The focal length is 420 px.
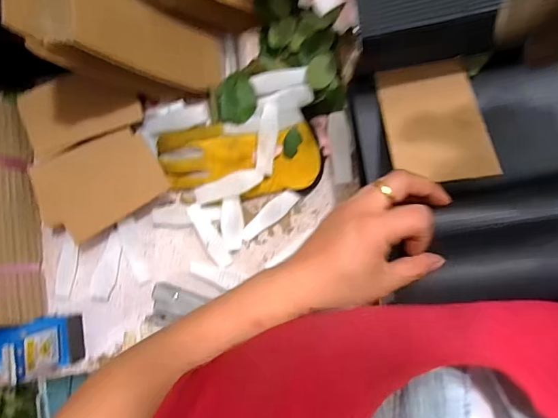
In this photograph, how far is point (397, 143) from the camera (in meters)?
0.37

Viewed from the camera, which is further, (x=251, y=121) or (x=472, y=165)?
(x=251, y=121)

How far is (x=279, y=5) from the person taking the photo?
0.51 metres

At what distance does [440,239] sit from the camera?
0.33 meters

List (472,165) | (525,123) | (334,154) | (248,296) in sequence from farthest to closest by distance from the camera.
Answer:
1. (334,154)
2. (525,123)
3. (472,165)
4. (248,296)

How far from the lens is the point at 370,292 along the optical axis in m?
0.29

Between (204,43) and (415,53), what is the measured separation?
246 millimetres

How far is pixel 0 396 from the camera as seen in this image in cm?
153.9

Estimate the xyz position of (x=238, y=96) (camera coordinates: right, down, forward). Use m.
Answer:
(-0.050, -0.139, 0.515)

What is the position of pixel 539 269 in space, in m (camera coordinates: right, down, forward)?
(0.198, 0.046, 0.322)

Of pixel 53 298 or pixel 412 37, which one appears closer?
pixel 412 37

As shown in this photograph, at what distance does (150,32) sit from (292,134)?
0.633ft

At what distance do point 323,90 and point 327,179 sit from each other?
0.11 metres

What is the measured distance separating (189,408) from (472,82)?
1.188ft

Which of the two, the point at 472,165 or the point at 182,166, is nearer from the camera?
the point at 472,165

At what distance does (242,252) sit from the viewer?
1.742ft

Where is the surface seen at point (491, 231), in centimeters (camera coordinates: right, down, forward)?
(16.3, 1.7, 32.4)

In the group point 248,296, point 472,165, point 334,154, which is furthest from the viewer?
point 334,154

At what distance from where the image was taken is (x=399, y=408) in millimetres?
152

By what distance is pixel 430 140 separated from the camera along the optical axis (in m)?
0.36

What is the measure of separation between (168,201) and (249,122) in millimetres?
147

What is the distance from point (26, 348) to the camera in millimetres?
454
